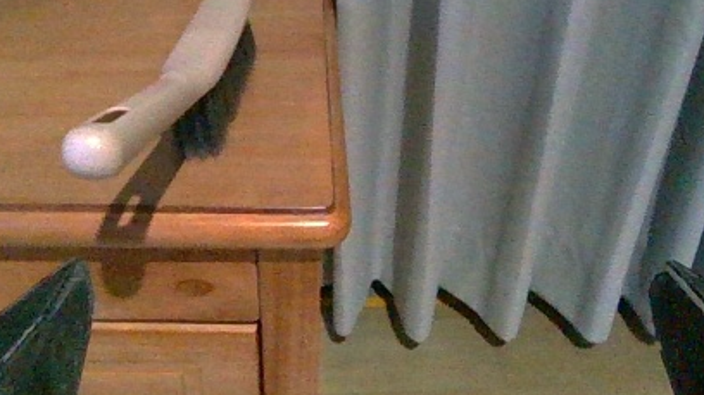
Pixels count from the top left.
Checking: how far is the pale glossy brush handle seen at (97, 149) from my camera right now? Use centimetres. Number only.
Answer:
27.3
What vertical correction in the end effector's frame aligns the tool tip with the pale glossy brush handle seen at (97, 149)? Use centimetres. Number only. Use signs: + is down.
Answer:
7.3
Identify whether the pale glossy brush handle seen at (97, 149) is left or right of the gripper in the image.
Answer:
left
